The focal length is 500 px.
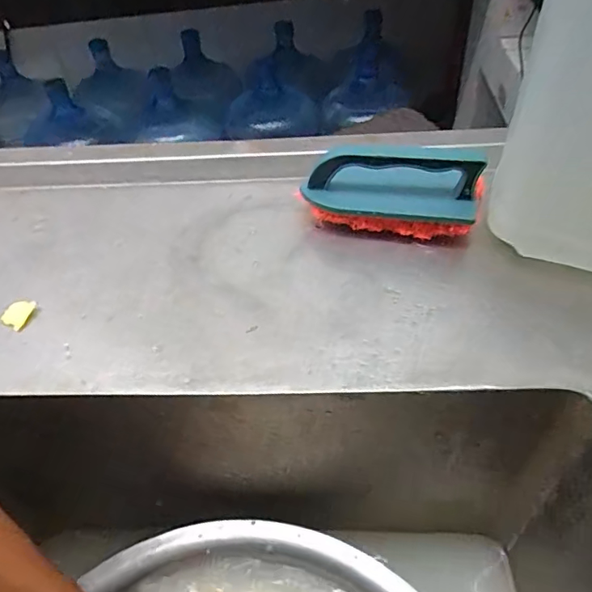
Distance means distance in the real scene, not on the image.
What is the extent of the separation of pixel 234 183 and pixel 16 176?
0.213 m

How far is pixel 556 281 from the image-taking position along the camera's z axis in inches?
13.63

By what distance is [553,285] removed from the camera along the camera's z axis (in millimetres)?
346

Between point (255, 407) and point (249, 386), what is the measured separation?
18 mm

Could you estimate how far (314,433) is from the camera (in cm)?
35.4

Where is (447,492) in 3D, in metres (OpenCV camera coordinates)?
(0.126, 0.164, 0.420)

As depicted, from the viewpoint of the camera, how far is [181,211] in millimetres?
436

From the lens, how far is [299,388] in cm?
31.0

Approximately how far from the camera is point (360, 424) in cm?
34.1

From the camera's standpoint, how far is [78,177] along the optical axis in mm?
476

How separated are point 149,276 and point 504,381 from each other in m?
0.259

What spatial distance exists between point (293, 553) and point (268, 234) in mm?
267

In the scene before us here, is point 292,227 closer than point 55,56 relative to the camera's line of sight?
Yes

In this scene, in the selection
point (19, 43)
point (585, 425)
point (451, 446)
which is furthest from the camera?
point (19, 43)

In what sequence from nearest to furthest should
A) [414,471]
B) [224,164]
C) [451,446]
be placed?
[451,446]
[414,471]
[224,164]

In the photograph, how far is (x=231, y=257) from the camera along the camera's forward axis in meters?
0.393

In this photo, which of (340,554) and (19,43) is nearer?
(340,554)

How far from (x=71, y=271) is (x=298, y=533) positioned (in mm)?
286

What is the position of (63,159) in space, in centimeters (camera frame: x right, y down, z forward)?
(-22.3, -13.1, 48.2)

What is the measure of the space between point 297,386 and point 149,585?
0.795 ft

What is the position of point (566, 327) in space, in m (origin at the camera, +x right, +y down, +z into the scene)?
(0.176, 0.020, 0.328)

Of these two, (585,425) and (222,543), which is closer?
(585,425)

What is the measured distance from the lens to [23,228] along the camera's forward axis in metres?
0.433
